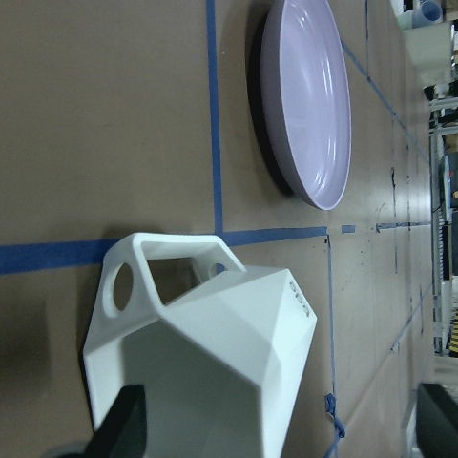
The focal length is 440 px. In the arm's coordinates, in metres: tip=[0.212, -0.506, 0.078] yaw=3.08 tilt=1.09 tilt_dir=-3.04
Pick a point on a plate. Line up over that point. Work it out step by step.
Plate: pixel (304, 80)
Spot straight below the gripper: (276, 388)
Gap right in the image ≈ 0.243 m
Gap up in the image ≈ 0.210 m
Image right, in the arm's axes = (cos(yaw), sin(yaw)) = (cos(3.08), sin(3.08)) = (-0.998, 0.062)
Image up, in the arm's axes = (-sin(yaw), cos(yaw)) = (-0.062, -0.998)
Move = gap right × image right + gap up × image up = 0.243 × (-0.998, 0.062) + 0.210 × (-0.062, -0.998) = (-0.256, -0.195) m
Goal = tip + move = (0.212, -0.506) + (-0.256, -0.195) = (-0.044, -0.701) m
Length of the move = √((-0.256)² + (-0.195)²) = 0.322 m
Already lined up (within 0.02 m)? 0.322 ≥ 0.02, so no
